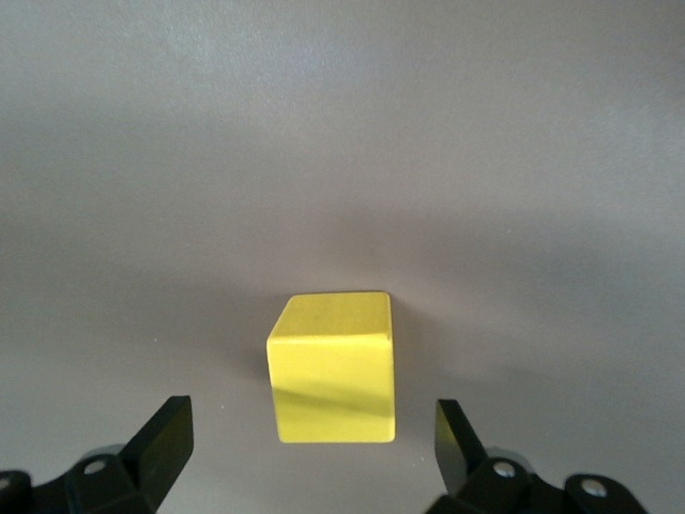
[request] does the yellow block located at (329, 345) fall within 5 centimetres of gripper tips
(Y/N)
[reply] Y
